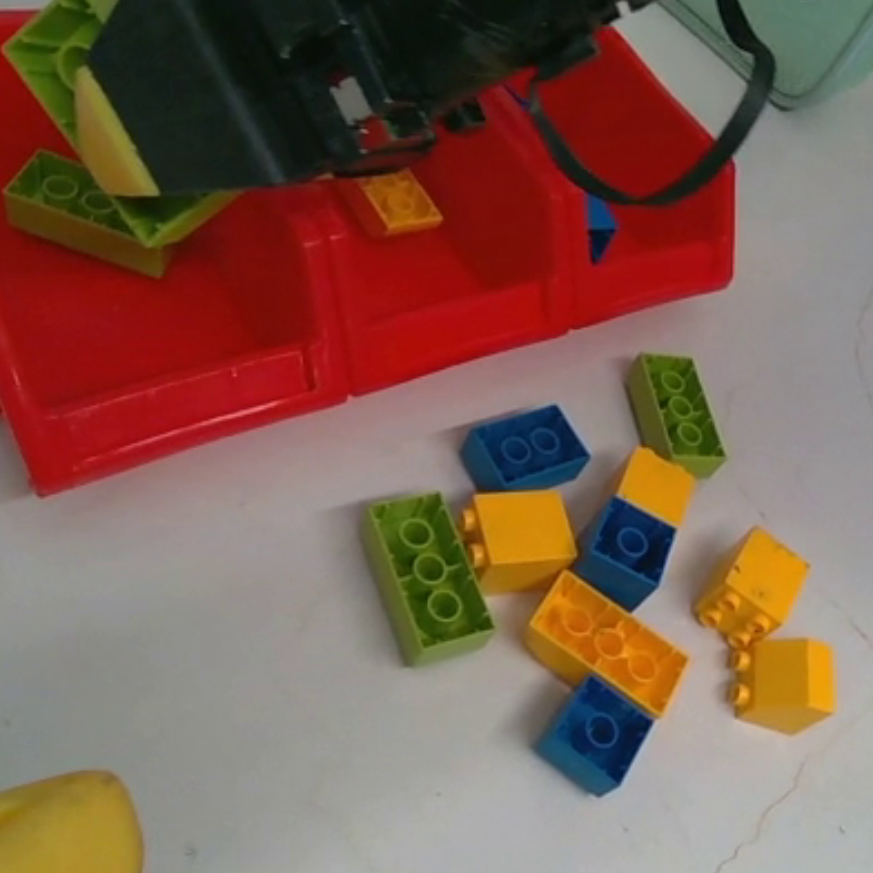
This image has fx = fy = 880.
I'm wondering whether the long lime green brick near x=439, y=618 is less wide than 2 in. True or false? True.
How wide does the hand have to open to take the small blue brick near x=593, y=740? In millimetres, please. Approx. 33 mm.
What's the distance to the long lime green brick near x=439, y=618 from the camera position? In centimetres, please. Approx. 32.7 cm.
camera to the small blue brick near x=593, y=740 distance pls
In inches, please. Approx. 12.8 in.
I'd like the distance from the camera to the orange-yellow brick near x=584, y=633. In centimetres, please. Approx. 35.1 cm.
